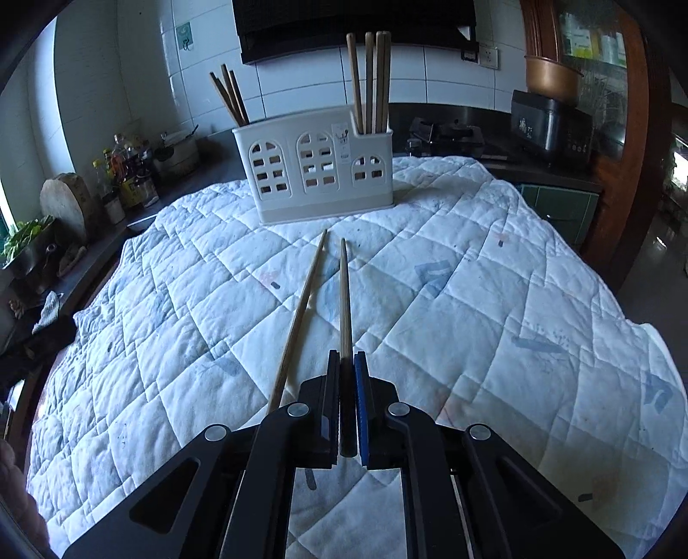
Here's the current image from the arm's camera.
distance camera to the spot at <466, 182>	16 in
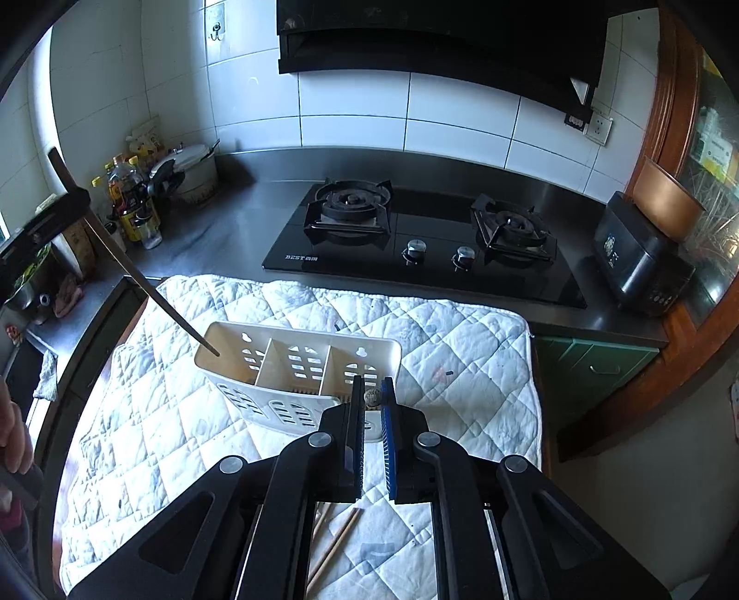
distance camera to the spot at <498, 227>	24 in
